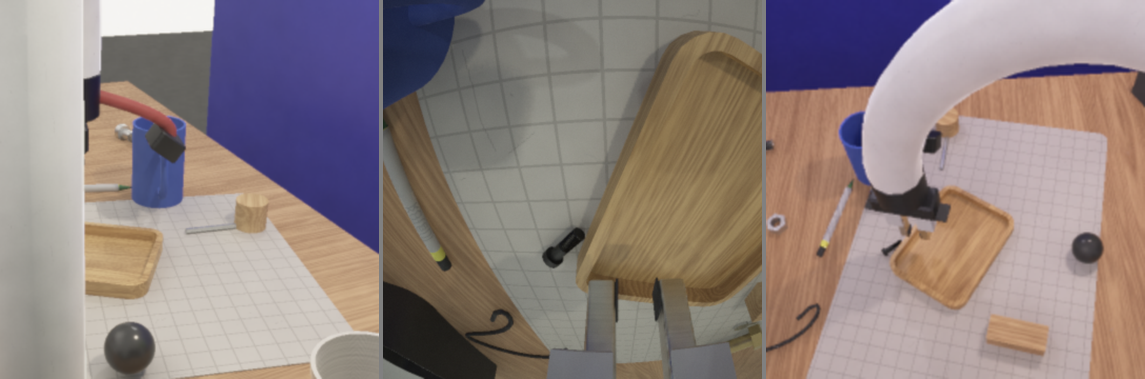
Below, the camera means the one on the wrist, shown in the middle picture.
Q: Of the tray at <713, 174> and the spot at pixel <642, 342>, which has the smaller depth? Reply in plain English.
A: Between the spot at pixel <642, 342> and the tray at <713, 174>, the nearer to the camera turns out to be the tray at <713, 174>.
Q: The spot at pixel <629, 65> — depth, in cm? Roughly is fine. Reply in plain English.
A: The z-distance from the camera to the spot at pixel <629, 65> is 9 cm.
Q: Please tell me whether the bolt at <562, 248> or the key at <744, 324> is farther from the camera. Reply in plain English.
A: From the camera's viewpoint, the farther of the bolt at <562, 248> and the key at <744, 324> is the key.
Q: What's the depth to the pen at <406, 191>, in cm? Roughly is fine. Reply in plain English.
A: The pen at <406, 191> has a depth from the camera of 13 cm.
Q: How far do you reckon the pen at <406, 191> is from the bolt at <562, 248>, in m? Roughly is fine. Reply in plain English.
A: As the crow flies, the pen at <406, 191> to the bolt at <562, 248> is 0.10 m.
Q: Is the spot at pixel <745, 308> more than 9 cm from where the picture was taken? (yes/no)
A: Yes
